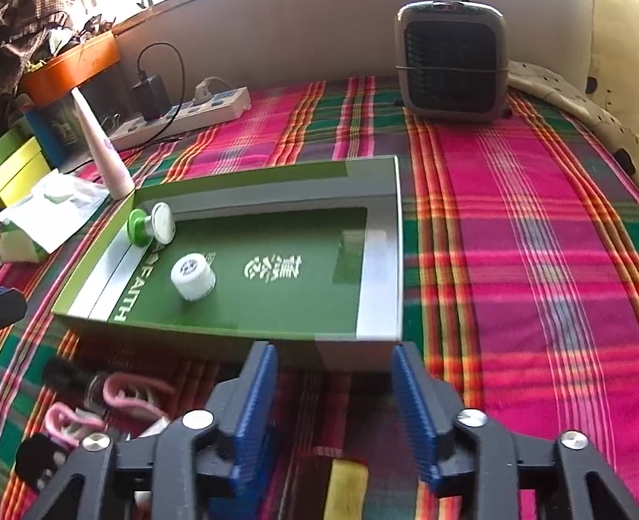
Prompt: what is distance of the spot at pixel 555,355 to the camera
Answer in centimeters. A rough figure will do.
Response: 15 cm

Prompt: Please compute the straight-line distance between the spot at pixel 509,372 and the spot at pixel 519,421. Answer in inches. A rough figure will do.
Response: 1 in

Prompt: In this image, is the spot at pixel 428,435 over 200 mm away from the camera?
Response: no

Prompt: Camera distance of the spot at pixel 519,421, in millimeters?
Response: 136 mm

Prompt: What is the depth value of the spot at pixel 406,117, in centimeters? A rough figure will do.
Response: 37 cm

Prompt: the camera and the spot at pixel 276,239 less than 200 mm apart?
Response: no

